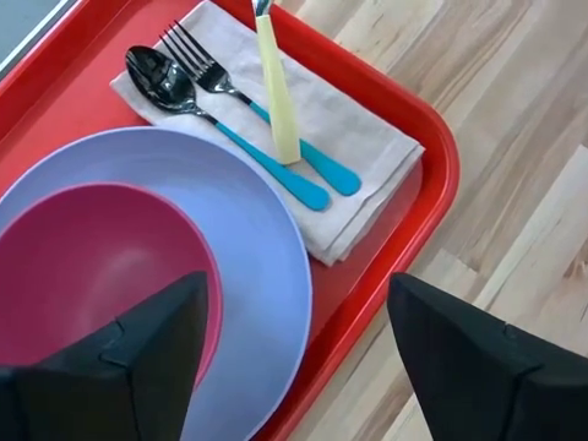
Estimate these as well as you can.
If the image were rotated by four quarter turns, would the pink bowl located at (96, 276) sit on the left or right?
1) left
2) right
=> 1
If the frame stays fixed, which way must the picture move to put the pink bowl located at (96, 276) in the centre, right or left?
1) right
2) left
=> 1
